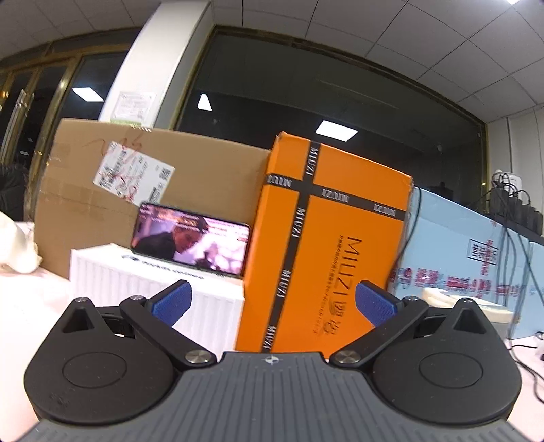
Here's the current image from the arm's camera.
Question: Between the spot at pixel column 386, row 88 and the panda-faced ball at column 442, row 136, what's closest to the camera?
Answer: There isn't a panda-faced ball in this view.

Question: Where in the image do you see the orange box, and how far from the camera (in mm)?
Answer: column 326, row 252, 323mm

